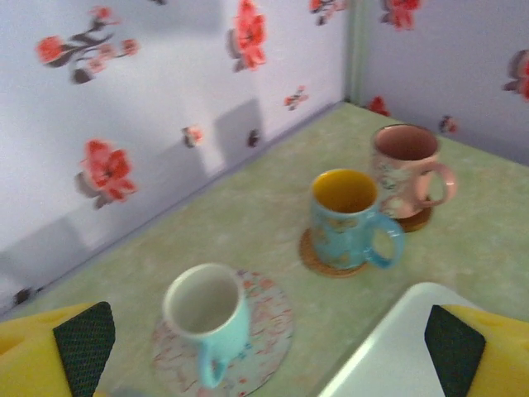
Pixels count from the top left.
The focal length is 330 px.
Aim at the floral coaster at (264, 327) image vertical direction ... down
gripper-frame vertical shift to the pale blue cup at (207, 318) ... 27.1 cm down
the pale blue cup at (207, 318) approach-axis distance ahead of gripper ... 22.2 cm
end effector lateral offset to the pale blue cup at (207, 318) ... 8.0 cm left
the floral coaster at (264, 327) approach depth from the fingertips ... 21.0 cm
